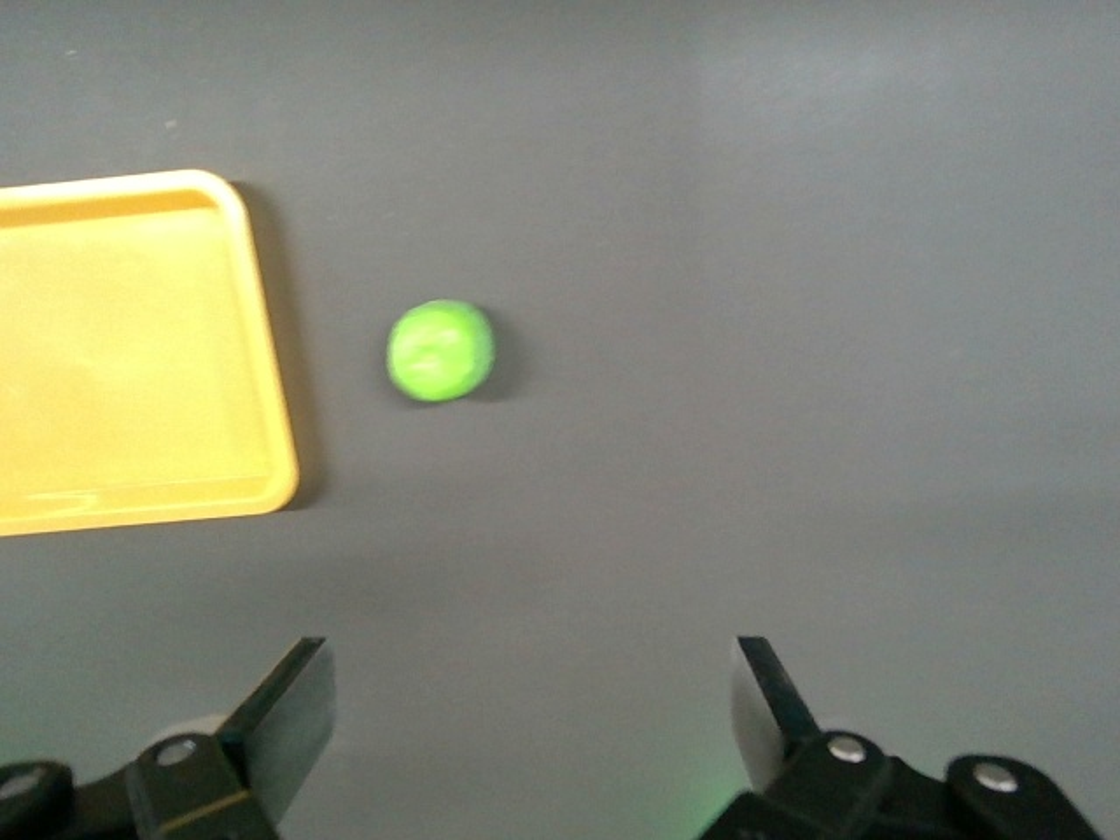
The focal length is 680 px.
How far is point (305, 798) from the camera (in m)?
0.641
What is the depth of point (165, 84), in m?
0.498
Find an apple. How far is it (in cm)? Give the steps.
Position in the image: (440, 350)
Edge pixels: (441, 300), (441, 401)
Apparent size = 401 − 300 = 101 px
Physical size ≈ 7.2 cm
Distance = focal length × physical size / apparent size = 680 × 7.2 / 101 = 48.5 cm
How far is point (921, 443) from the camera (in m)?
0.552
